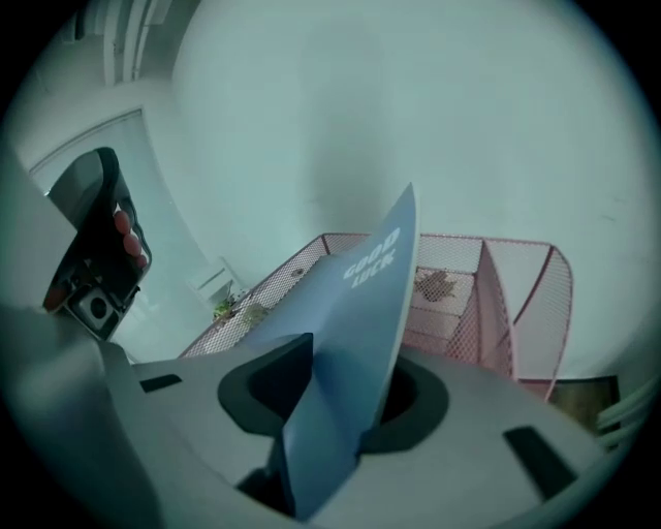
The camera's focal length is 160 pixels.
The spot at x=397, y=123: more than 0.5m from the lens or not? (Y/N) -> N.
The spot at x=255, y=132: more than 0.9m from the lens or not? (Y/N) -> N.
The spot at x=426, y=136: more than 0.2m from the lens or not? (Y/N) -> Y.
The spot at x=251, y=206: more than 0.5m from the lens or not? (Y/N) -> Y.
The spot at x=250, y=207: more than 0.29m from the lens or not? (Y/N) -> Y.
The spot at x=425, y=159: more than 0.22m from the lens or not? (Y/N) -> Y.
